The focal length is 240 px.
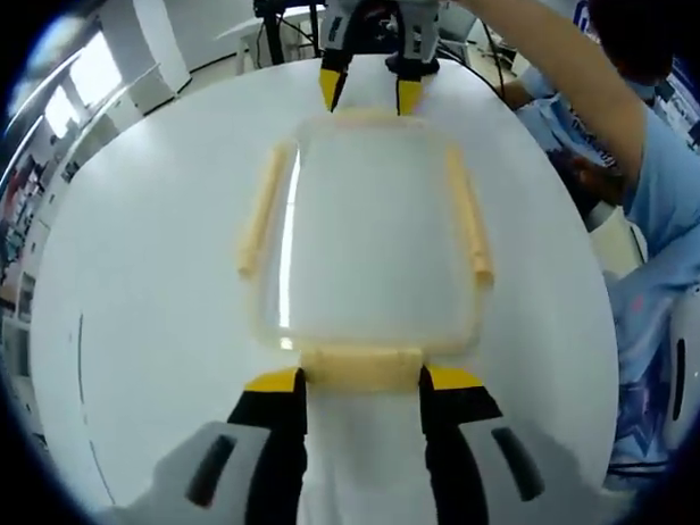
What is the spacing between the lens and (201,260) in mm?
162

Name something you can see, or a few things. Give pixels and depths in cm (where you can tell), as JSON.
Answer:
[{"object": "near-end latch", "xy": [361, 367], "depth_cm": 11.7}, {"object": "far-end latch", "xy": [366, 117], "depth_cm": 21.5}, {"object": "round white table", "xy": [139, 327]}, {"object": "light blue sleeve", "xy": [661, 191]}]

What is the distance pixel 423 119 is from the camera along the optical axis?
210 millimetres

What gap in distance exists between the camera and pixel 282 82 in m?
0.276

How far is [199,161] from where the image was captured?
21.3cm

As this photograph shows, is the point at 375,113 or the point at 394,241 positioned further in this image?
the point at 375,113

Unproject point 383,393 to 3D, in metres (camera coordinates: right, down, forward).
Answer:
(0.018, 0.072, 0.117)

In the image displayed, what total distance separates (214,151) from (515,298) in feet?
1.030

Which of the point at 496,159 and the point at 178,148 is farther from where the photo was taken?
the point at 178,148

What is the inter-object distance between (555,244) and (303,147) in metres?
0.238

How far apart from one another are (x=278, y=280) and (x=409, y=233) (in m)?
0.092

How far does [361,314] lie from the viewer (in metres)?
0.139

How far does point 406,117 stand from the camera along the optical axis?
213mm

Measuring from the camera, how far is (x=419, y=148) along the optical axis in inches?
7.53

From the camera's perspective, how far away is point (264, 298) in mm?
147

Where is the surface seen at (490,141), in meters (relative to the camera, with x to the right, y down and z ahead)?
(0.144, -0.125, 0.195)

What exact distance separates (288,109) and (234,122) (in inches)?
2.84

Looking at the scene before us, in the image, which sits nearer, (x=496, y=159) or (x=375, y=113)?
(x=496, y=159)
